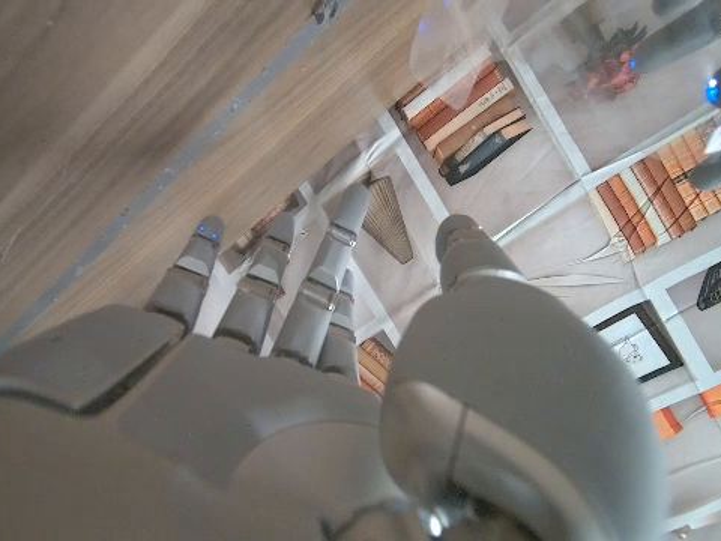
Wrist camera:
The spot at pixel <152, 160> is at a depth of 21.0 cm.
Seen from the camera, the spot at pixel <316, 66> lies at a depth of 25.8 cm.
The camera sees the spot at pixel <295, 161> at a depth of 39.5 cm.
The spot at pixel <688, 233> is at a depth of 47.1 cm.
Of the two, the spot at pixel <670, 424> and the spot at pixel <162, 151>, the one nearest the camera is the spot at pixel <162, 151>.
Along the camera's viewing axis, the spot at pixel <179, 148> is 22.0 cm out.
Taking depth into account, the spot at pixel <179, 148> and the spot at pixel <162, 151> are 1.2 cm apart.
